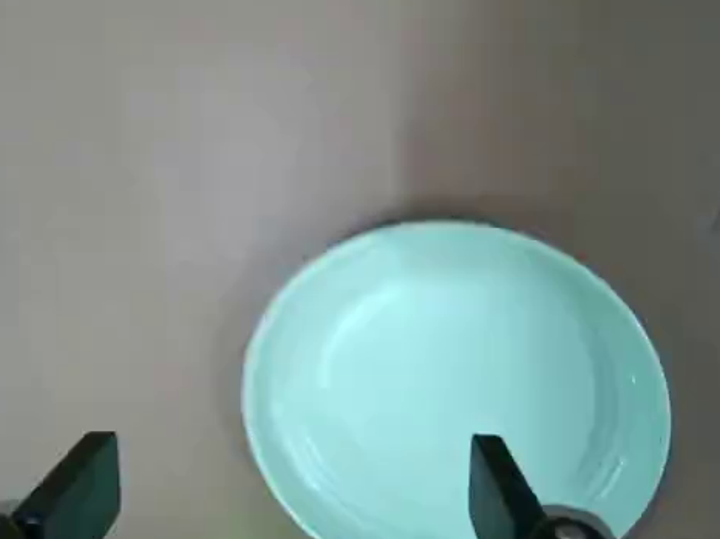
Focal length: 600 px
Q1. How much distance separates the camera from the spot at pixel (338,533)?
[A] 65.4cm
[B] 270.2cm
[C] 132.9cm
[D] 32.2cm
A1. [D]

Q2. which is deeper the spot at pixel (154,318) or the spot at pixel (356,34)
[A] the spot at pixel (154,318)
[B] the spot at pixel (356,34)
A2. [A]

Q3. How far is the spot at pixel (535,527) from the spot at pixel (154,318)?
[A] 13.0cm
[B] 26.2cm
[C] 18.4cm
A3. [B]

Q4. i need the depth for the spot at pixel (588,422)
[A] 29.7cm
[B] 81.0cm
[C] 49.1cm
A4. [A]

